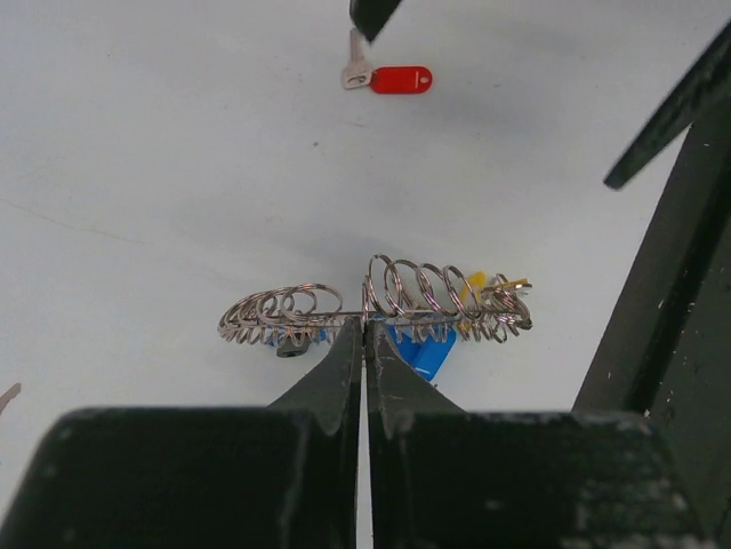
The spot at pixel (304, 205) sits 348 mm from the camera.
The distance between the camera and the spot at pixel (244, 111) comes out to 368 mm.
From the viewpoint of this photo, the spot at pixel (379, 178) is 341 mm away.
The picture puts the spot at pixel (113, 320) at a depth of 362 mm.
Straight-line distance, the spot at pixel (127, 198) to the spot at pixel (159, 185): 31 mm.
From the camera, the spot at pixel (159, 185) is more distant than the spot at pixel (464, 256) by 50 mm.
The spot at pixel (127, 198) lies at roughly 376 mm from the camera.
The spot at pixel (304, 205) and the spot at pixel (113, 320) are 184 mm apart.
